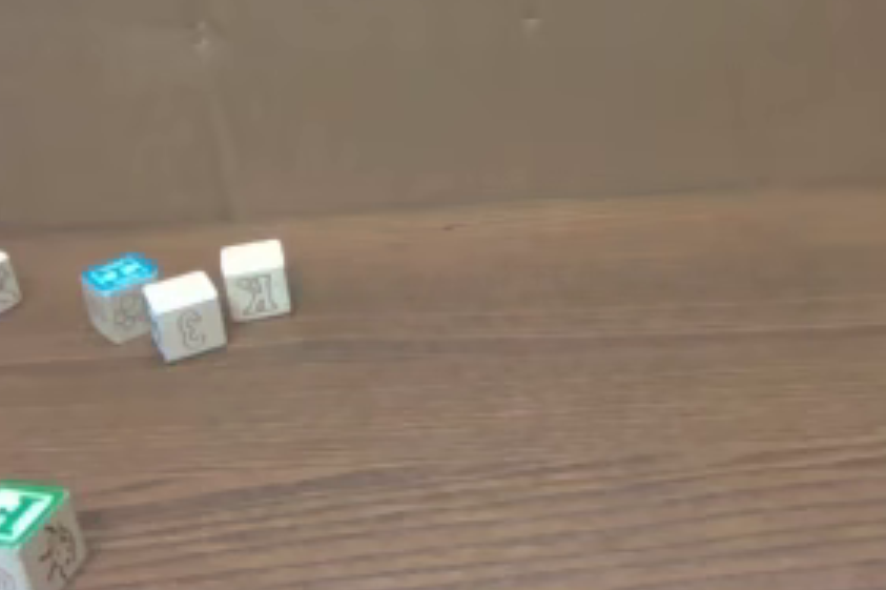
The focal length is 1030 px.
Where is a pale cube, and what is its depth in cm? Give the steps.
Position in the image: (184, 317)
Opposite edges: (177, 279), (194, 356)
Size in the image = sqrt((194 - 177)^2 + (356 - 279)^2) = 79 px
True size: about 3.8 cm
Distance from the camera = focal length * true size / size in the image = 1030 * 3.8 / 79 = 49.5 cm
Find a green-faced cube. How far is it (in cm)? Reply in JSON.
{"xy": [17, 537], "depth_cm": 33.9}
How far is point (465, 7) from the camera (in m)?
0.584
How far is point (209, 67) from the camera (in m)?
0.600
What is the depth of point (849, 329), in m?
0.479
